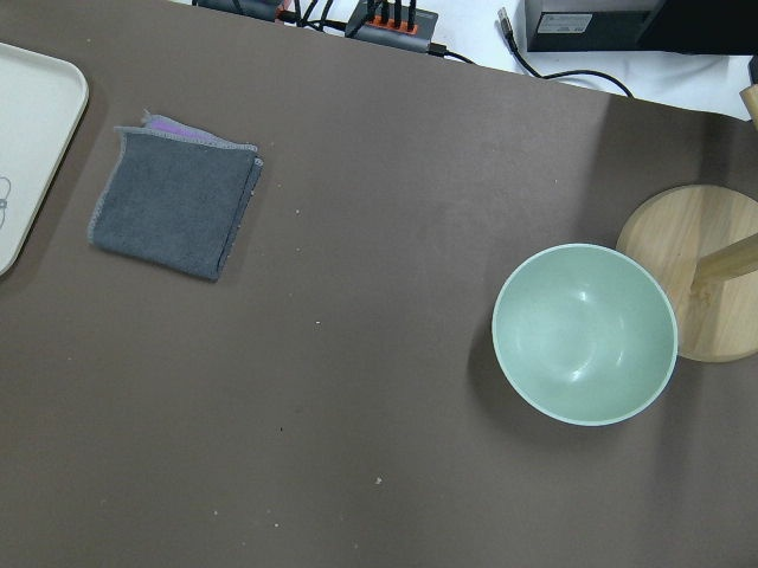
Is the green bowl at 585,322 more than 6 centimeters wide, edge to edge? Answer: yes
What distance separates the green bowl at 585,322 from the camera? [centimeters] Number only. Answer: 44.3
